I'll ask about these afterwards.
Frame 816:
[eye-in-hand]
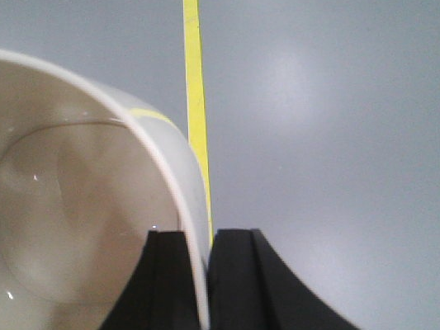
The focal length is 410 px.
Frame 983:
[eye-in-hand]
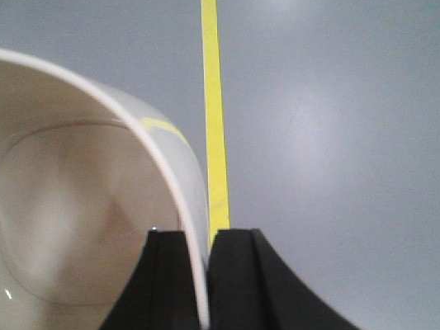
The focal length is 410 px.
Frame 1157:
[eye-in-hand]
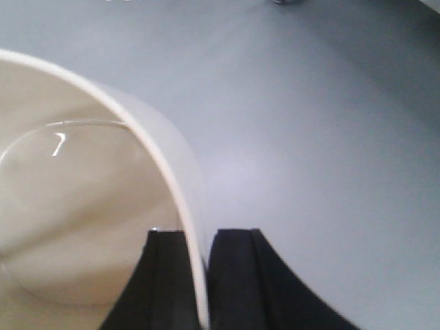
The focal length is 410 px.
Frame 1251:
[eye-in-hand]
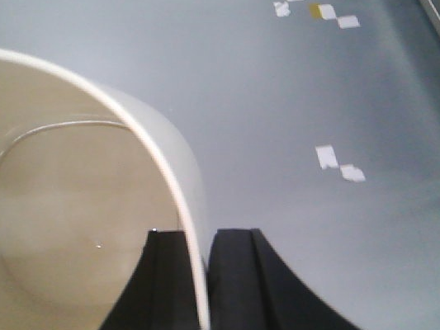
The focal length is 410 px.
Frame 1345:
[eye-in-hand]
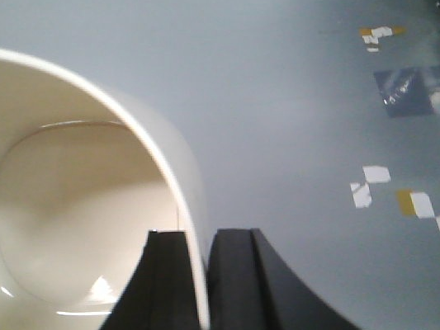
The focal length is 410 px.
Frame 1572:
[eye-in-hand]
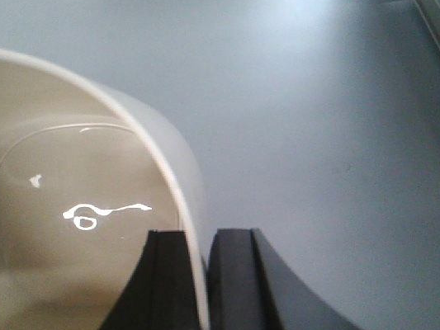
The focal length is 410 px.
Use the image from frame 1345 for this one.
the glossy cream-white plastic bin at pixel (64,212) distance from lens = 17.8 cm
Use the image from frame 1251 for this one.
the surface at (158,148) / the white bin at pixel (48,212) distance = 10.3 cm
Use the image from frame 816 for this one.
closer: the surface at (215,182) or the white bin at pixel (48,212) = The white bin at pixel (48,212)
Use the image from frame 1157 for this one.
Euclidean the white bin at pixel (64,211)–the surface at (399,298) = 99.7 cm
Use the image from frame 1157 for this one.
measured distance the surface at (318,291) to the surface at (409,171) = 42.1 cm
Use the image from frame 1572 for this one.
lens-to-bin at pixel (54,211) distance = 18.3 cm
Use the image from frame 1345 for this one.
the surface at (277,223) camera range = 112.1 cm
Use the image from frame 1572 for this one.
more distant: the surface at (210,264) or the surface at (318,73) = The surface at (318,73)
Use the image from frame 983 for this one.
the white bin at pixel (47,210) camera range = 18.8 cm
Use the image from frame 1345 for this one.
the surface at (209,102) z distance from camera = 133.7 cm
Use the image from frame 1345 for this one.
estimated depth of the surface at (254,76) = 137.0 cm
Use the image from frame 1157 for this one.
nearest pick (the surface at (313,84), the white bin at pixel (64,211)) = The white bin at pixel (64,211)
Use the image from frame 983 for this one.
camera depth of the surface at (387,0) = 150.8 cm
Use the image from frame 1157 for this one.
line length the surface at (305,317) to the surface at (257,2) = 154.1 cm
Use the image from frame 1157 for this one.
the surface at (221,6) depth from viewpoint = 148.6 cm
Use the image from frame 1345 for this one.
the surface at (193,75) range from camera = 139.8 cm
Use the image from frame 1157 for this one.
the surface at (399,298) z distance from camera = 100.0 cm
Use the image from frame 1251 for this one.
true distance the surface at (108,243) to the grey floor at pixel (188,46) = 135.9 cm
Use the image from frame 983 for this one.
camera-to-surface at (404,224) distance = 109.8 cm
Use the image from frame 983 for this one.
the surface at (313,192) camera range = 115.0 cm
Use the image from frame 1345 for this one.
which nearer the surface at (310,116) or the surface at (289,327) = The surface at (289,327)
